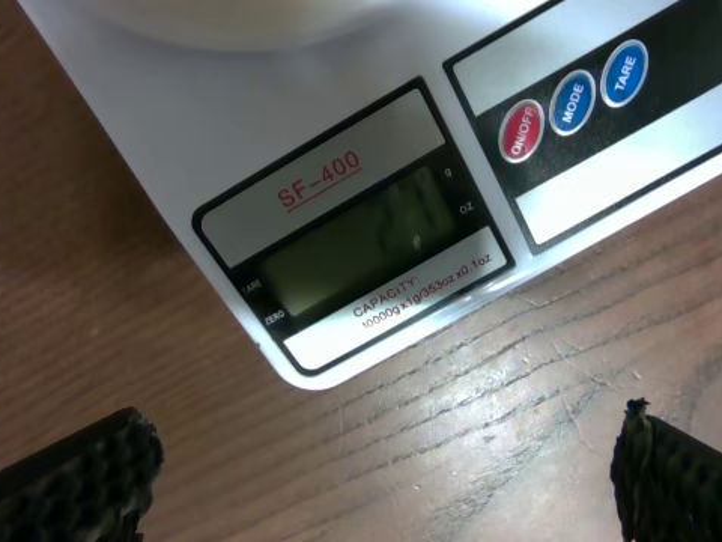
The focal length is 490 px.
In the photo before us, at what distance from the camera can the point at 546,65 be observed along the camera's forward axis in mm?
116

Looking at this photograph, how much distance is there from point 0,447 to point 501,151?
181mm

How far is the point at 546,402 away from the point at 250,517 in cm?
10.7

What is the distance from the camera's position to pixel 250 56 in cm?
11.5

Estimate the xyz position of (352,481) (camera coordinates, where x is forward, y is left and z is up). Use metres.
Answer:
(0.164, 0.003, -0.071)

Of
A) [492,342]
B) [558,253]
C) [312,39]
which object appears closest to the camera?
[312,39]

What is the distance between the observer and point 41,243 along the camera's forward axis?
0.150 metres

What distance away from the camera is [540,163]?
0.123 meters

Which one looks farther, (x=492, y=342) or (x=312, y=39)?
(x=492, y=342)

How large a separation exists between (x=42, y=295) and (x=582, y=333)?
16.8cm

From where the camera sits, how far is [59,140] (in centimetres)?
14.4

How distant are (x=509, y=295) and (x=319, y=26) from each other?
3.65 inches

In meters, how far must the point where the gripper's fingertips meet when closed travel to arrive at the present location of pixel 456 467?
0.080

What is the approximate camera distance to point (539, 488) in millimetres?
163

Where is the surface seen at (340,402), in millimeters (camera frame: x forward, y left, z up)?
(159, 6, -43)

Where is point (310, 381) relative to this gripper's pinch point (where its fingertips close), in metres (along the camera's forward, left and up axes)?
(0.045, 0.019, 0.002)

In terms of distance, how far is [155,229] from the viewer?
14.8cm

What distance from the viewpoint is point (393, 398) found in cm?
15.8

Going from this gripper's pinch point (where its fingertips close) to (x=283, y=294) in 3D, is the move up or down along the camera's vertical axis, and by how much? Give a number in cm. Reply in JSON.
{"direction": "up", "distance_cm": 2.8}

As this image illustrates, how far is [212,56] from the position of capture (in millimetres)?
115

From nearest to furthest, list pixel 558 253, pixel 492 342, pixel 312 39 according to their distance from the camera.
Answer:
pixel 312 39, pixel 558 253, pixel 492 342

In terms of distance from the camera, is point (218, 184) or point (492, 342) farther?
point (492, 342)

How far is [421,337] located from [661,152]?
81 mm

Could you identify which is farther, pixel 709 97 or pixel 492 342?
pixel 492 342

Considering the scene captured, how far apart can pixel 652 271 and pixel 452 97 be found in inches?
3.38

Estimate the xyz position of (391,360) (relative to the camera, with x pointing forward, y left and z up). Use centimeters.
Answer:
(15.5, -1.0, -2.8)

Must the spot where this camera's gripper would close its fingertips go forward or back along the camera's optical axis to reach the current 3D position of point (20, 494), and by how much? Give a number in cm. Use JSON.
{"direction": "back", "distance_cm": 2.8}
